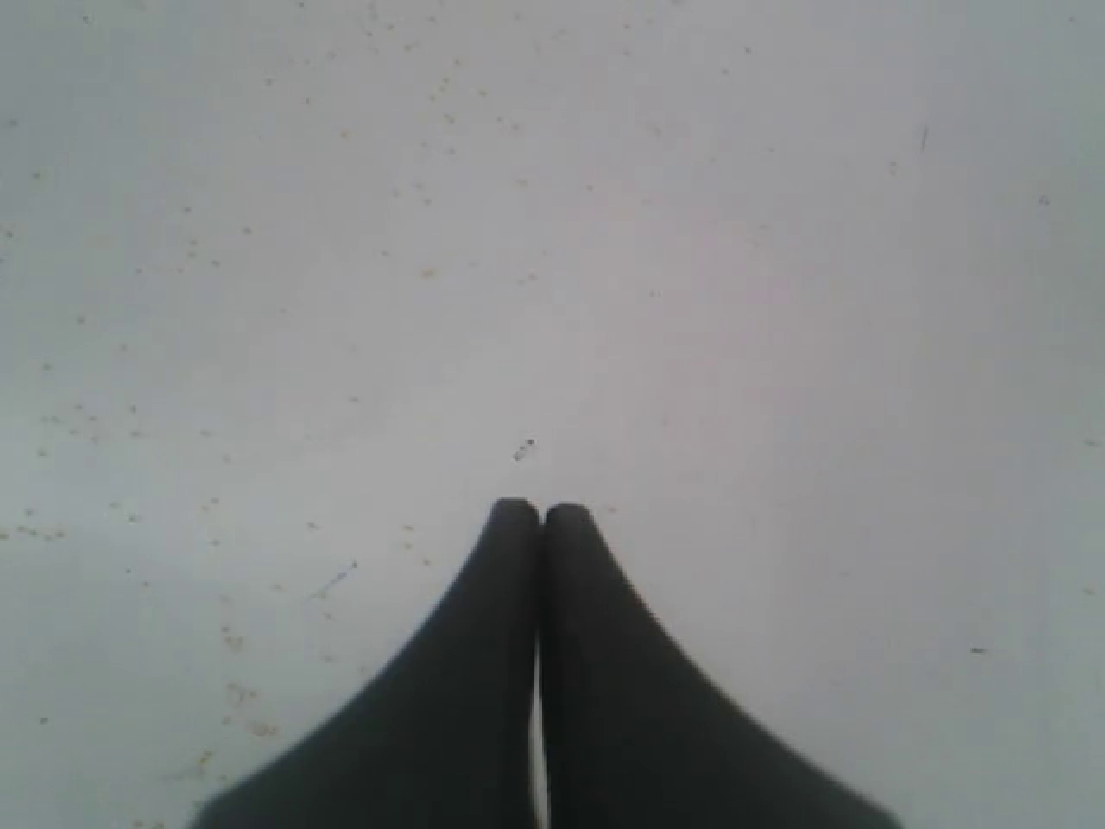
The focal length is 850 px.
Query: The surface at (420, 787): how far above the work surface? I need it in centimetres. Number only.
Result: 18.9
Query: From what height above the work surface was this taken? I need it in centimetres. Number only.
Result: 25.4
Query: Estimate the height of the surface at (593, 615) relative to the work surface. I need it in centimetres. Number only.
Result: 16.4
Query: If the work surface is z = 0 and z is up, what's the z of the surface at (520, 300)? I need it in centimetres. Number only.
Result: 0.0
